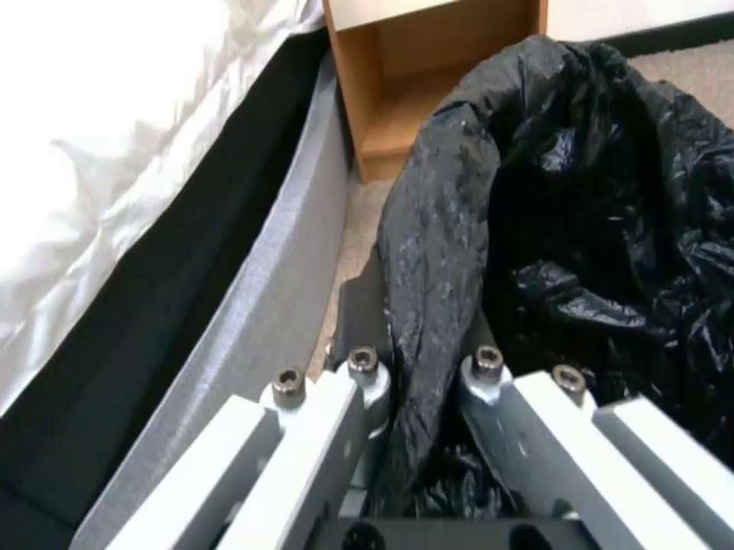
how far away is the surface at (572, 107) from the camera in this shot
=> 15.2 centimeters
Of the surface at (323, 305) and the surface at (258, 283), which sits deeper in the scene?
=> the surface at (323, 305)
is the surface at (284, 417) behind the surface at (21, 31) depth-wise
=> no
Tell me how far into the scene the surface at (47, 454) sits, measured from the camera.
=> 32.4 centimeters
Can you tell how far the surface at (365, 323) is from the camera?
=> 10.5 centimeters
